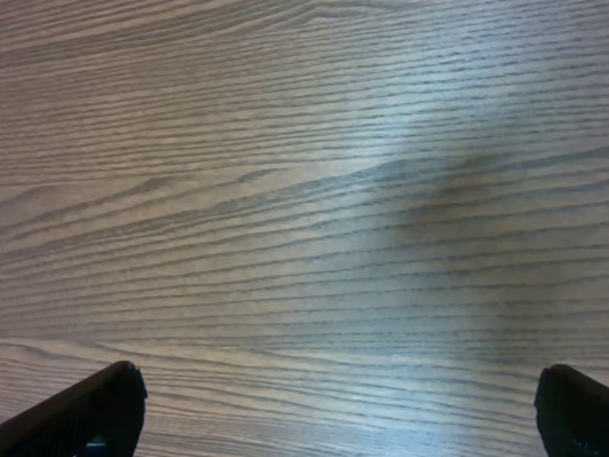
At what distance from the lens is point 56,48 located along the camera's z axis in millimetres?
298

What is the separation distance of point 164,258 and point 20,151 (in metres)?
0.13

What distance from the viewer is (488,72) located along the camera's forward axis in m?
0.22

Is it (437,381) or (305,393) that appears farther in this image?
(305,393)

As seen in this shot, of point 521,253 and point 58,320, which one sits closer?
point 521,253

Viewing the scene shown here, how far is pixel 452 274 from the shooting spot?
0.805ft

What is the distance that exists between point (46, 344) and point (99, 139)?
17.4 centimetres

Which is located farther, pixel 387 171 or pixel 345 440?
pixel 345 440

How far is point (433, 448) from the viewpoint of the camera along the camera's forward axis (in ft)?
0.89

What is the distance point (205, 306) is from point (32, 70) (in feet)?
0.65

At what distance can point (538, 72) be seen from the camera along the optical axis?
0.21 meters

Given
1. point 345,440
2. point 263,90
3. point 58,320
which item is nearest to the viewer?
point 263,90

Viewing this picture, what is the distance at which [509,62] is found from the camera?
21.4 centimetres

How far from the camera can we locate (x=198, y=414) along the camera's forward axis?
12.80 inches

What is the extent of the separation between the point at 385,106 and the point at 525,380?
0.587 feet

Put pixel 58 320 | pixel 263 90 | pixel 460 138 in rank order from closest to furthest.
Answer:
pixel 460 138 → pixel 263 90 → pixel 58 320

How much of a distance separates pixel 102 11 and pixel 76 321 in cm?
22.1

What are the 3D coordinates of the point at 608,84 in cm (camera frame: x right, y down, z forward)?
(15.1, -7.1, 20.2)

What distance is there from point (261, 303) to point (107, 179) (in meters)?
0.14

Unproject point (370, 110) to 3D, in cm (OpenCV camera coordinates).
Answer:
(3.8, -6.6, 24.1)

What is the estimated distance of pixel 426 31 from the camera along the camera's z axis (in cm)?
22.4

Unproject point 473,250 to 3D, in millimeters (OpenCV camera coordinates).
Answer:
(96, 13, 239)

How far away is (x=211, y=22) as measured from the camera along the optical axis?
26.0 cm
